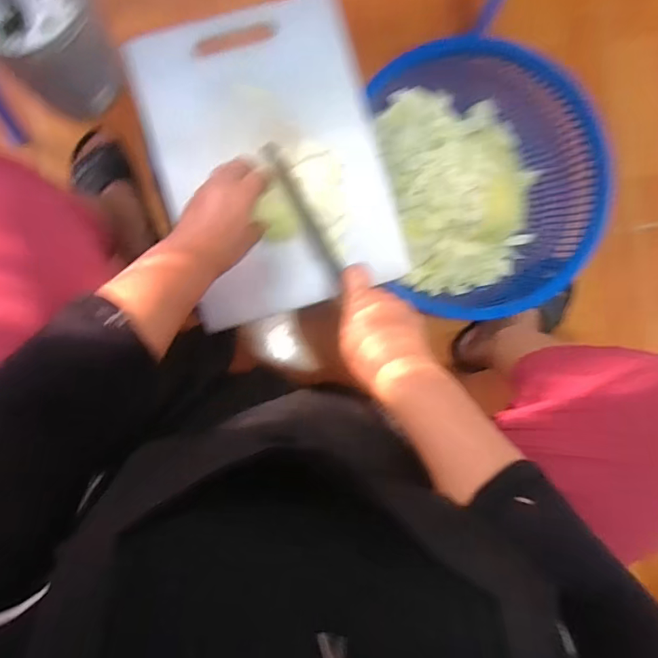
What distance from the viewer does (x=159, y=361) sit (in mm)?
399

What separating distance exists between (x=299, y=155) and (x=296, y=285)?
0.149m

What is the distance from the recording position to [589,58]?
37.28 inches

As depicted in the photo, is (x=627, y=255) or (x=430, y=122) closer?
(x=430, y=122)

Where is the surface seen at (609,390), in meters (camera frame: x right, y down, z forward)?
(0.258, 0.057, 0.491)

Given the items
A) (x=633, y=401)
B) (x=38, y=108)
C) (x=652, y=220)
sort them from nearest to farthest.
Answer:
(x=633, y=401) → (x=38, y=108) → (x=652, y=220)

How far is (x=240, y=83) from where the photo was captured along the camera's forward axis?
546mm

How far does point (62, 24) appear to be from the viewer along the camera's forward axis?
1.933ft

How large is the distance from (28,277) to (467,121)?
28.16 inches

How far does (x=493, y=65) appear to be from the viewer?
2.575 ft

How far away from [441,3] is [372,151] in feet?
1.451

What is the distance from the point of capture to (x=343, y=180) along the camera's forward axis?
567 mm

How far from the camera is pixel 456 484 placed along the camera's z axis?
1.277 ft

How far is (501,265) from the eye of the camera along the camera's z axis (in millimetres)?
854

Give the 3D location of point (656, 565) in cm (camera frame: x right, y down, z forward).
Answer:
(58.8, 43.1, 96.9)

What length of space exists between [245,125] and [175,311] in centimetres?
26.5

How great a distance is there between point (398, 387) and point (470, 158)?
475 mm

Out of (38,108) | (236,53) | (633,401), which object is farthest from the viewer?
(38,108)

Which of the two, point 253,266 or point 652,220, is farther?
point 652,220

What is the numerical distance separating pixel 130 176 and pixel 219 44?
0.327m

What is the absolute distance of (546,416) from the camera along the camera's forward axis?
50.0cm

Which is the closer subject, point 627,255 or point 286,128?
point 286,128

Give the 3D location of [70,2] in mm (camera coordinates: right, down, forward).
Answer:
(-344, -434, 601)
